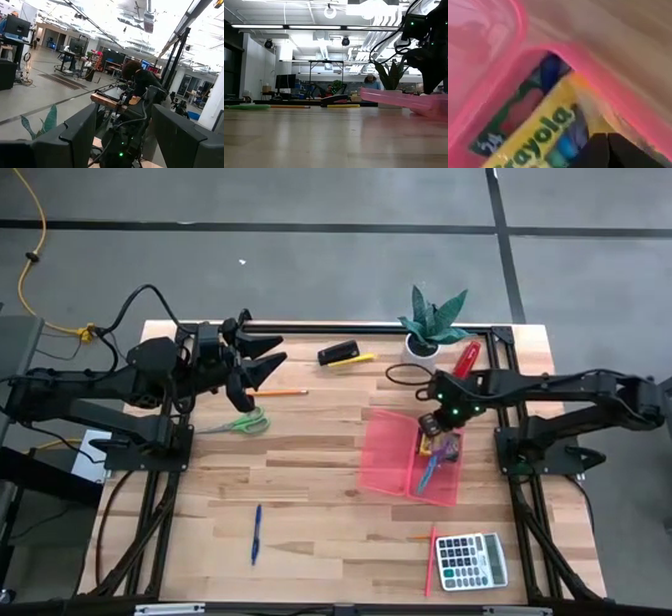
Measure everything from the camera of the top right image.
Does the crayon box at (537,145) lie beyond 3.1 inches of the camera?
Yes
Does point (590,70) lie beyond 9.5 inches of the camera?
No
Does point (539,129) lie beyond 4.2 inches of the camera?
Yes
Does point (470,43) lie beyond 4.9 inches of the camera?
Yes
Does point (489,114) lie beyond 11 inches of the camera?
No
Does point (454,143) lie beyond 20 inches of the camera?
No
